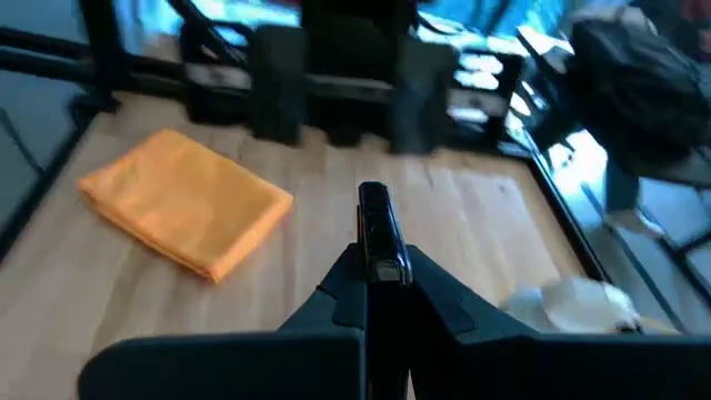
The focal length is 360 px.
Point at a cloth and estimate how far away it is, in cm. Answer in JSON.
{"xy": [186, 200], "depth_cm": 42.3}
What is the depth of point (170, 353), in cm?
3.6
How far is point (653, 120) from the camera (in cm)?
96.7
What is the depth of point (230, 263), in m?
0.380
